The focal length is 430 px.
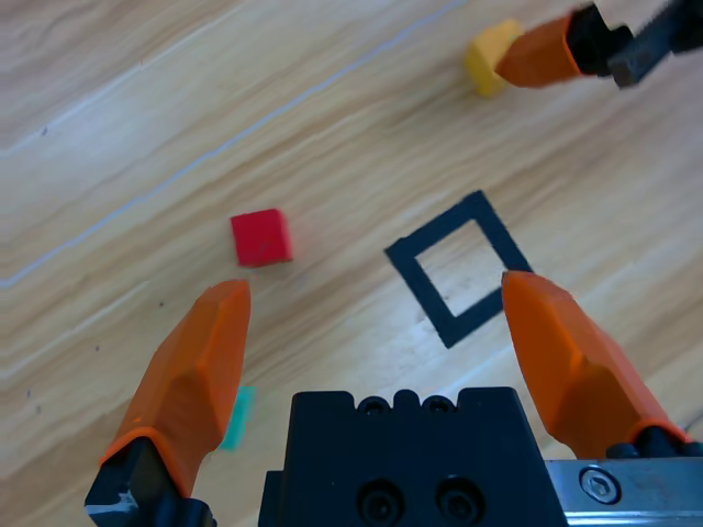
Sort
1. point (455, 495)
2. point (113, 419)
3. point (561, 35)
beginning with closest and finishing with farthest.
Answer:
point (455, 495)
point (561, 35)
point (113, 419)

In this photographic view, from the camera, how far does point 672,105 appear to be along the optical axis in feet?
1.271

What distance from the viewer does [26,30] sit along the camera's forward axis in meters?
0.381

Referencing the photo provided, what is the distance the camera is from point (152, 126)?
38.0cm

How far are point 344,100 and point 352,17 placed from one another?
0.253 ft

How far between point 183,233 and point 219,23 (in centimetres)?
19.1

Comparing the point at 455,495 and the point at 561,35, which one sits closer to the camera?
the point at 455,495

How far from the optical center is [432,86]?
1.260 ft

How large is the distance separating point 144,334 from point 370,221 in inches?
8.66

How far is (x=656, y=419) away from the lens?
7.8 cm

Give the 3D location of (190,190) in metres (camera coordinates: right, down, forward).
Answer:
(-0.140, -0.067, 0.378)

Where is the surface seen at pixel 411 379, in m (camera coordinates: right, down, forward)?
(0.053, 0.098, 0.375)

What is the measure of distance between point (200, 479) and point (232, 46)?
15.00 inches

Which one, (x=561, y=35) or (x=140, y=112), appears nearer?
(x=561, y=35)

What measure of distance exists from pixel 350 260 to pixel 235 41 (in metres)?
0.222

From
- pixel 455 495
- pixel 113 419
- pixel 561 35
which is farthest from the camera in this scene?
pixel 113 419

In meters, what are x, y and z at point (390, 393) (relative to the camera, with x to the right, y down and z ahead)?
(0.035, 0.110, 0.374)

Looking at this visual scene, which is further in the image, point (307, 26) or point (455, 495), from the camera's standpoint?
point (307, 26)

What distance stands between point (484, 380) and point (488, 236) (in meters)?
0.126

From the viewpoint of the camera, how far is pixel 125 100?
1.247ft

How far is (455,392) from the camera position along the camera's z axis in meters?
0.374

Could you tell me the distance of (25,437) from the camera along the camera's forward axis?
0.368 m

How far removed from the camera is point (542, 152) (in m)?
0.384
